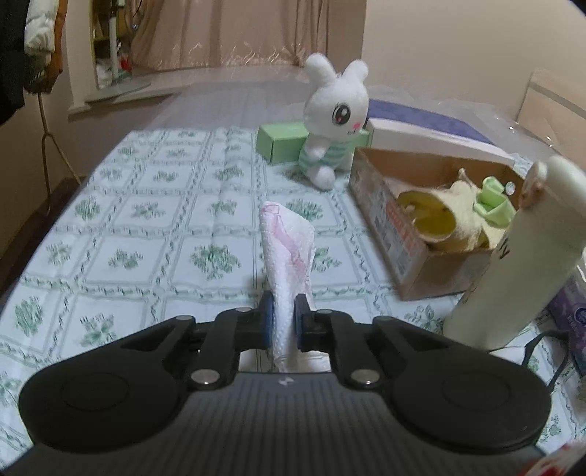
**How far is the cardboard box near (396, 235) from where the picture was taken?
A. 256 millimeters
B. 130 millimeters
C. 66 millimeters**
A.

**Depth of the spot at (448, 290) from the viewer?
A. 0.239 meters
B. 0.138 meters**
A.

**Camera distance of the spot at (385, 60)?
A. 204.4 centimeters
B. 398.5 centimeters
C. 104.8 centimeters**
C.

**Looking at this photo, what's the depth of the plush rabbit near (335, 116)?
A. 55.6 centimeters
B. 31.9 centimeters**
B.

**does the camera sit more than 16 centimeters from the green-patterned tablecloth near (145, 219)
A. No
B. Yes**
B.

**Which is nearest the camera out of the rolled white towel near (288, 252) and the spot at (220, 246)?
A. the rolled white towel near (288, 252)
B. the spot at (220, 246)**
A.

